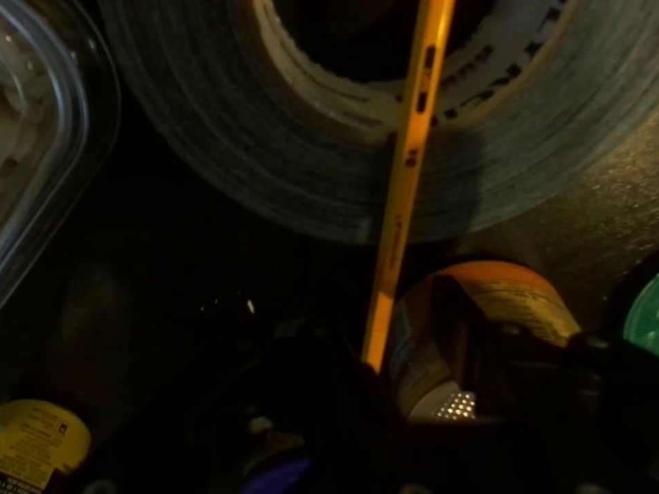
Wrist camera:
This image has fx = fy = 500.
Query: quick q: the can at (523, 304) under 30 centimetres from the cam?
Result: yep
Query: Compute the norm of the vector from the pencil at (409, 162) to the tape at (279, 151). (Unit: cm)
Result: approximately 3.7 centimetres
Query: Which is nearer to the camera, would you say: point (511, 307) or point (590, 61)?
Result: point (590, 61)
